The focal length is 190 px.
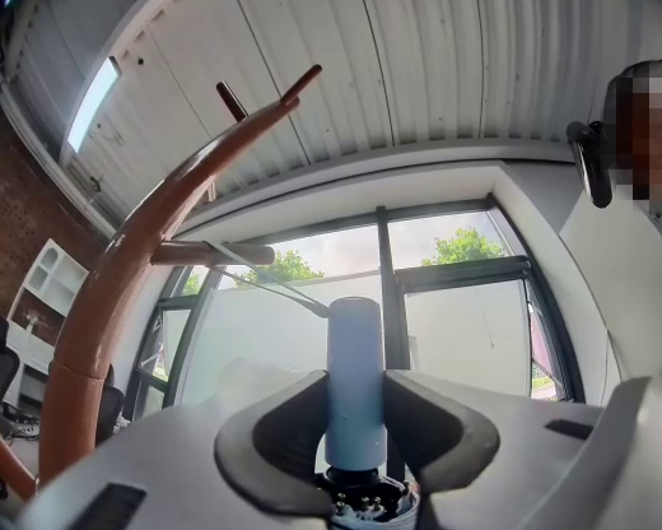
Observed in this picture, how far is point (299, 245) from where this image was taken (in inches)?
68.71

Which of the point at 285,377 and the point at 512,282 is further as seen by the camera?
the point at 512,282

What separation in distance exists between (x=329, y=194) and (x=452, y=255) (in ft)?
3.379

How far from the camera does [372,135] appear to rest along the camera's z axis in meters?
1.357

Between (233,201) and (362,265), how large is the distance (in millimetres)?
1371

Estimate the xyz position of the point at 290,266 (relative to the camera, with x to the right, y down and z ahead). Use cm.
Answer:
(-33.9, 1.5, 162.2)

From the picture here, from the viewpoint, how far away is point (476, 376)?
0.786 m

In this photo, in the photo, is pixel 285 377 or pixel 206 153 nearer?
pixel 206 153

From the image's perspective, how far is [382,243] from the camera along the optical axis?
127.6 centimetres

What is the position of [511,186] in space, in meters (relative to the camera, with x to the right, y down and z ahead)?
(1.201, -0.564, 0.939)

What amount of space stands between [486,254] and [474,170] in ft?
2.069

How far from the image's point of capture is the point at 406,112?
3.835ft

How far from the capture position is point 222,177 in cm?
175.6

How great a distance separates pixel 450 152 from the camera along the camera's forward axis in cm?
115.4

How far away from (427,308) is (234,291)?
158.0 centimetres

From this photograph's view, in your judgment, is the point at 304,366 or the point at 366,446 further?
the point at 304,366

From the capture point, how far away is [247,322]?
4.586ft

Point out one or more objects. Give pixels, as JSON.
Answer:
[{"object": "thin strap", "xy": [274, 287]}, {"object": "stand", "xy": [116, 297]}]
